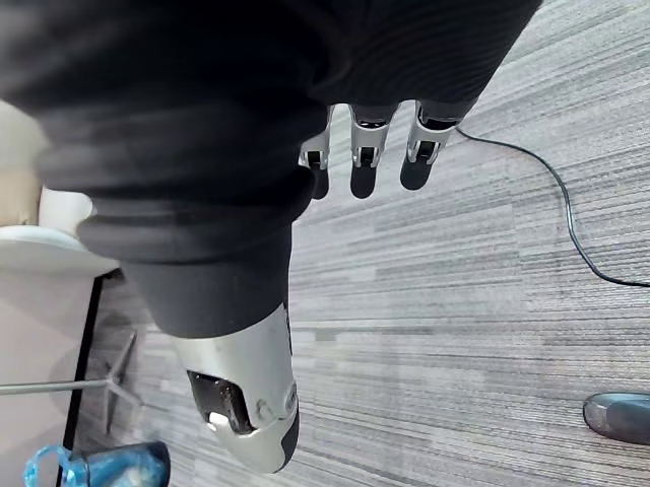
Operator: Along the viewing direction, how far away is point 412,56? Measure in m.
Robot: 0.07 m
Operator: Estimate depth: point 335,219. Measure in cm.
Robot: 87 cm
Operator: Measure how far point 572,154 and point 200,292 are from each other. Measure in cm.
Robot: 74 cm
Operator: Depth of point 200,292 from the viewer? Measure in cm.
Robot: 6 cm
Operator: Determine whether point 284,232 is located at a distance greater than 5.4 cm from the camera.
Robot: yes
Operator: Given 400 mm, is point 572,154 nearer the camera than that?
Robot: no
